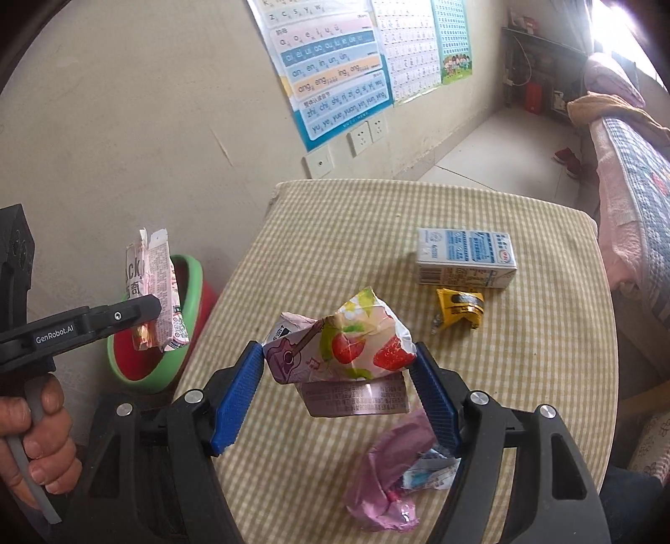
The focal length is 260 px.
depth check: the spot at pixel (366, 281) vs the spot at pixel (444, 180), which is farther The spot at pixel (444, 180)
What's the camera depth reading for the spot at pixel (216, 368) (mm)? About 282 millimetres
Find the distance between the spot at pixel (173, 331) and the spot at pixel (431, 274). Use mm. About 244 millimetres
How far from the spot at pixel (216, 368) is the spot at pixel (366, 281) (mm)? About 213 millimetres
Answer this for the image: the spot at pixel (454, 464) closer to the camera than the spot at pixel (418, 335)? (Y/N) Y
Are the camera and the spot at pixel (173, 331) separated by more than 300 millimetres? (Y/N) N
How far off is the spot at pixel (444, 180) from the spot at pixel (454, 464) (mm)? About 1137 millimetres
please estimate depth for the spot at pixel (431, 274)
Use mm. About 258 millimetres
